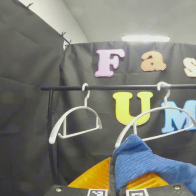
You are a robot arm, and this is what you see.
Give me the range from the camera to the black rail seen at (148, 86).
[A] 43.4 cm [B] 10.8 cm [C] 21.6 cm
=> A
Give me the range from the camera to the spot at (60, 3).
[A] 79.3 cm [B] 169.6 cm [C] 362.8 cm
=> B
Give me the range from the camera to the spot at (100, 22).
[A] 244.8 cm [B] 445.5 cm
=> A
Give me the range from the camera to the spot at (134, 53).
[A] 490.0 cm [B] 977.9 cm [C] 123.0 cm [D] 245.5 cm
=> C
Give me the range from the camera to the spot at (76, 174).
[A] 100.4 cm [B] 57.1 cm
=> A
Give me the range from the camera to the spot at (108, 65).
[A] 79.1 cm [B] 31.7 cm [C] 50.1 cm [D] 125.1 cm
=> D
